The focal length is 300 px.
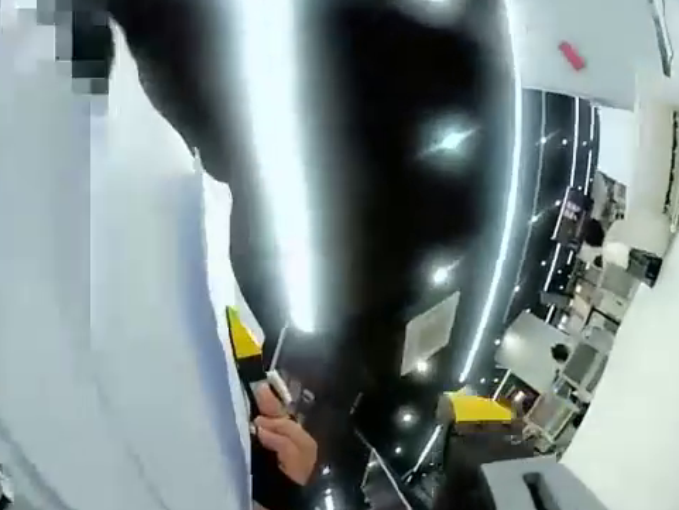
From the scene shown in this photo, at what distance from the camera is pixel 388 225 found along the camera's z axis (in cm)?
292.1

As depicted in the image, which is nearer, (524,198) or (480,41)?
(480,41)

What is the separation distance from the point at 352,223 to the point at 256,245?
35.63 inches

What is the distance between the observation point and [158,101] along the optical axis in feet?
5.125

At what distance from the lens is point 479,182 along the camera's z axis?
342.0 centimetres

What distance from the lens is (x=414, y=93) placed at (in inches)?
101.73

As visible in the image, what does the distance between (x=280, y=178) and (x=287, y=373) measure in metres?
1.163

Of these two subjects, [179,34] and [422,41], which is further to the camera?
[422,41]

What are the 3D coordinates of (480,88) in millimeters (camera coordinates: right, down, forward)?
(1789, -2043, 2951)

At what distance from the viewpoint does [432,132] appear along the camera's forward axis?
2.837 m

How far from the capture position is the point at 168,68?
1.499 metres

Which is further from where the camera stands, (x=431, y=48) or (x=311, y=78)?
(x=431, y=48)

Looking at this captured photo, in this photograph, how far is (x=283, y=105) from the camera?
60.17 inches

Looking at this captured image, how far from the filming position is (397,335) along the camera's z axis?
3245mm

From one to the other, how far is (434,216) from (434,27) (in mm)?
2169

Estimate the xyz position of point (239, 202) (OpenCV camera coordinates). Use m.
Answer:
(-0.736, -0.392, 2.091)

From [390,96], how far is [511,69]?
7.569 feet
